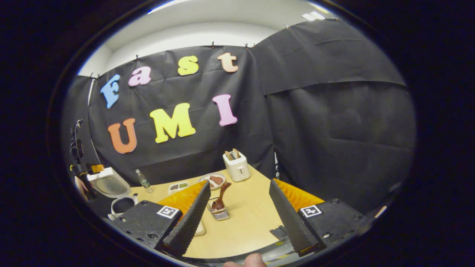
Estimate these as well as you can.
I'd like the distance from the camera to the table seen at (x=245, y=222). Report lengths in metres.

0.378 metres

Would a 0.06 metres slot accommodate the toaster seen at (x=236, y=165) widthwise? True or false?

False

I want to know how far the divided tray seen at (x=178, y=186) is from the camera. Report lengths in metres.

0.714 metres

